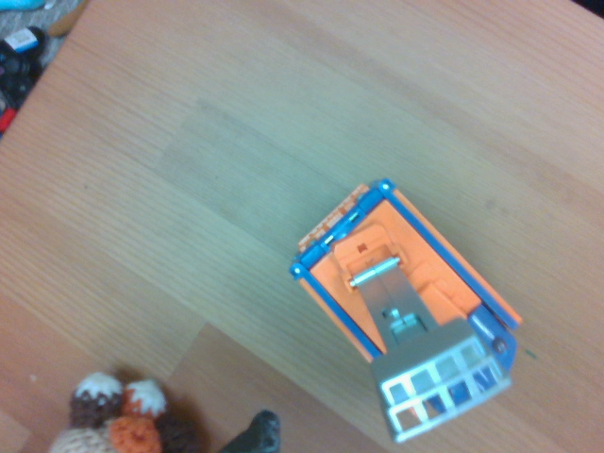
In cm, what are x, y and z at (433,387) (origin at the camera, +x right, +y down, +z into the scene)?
(3.1, 4.0, 13.8)

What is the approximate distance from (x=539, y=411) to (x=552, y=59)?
0.522ft

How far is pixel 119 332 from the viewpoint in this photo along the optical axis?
0.27 m

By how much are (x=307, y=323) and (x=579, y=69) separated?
171 mm

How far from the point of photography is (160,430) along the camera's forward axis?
250 mm

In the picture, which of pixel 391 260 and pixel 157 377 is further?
pixel 157 377

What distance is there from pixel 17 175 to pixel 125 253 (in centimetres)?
6.7

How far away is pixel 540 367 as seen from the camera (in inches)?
10.13

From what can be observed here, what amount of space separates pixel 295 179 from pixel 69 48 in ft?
0.42

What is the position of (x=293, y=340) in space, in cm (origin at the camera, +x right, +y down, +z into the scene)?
(-0.4, 5.6, 26.6)

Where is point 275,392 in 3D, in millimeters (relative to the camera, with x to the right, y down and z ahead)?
(-13, 79, 265)

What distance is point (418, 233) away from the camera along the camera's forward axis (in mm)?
203

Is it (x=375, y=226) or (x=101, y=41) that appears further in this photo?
(x=101, y=41)

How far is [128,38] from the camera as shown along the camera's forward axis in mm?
284

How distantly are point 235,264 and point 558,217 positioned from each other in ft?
0.49

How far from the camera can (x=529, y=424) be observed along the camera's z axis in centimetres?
25.5

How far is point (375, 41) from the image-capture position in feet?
0.90

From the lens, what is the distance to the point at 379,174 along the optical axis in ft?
0.88

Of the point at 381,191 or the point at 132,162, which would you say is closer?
the point at 381,191

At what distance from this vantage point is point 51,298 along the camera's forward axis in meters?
0.28

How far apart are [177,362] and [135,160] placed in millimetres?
99
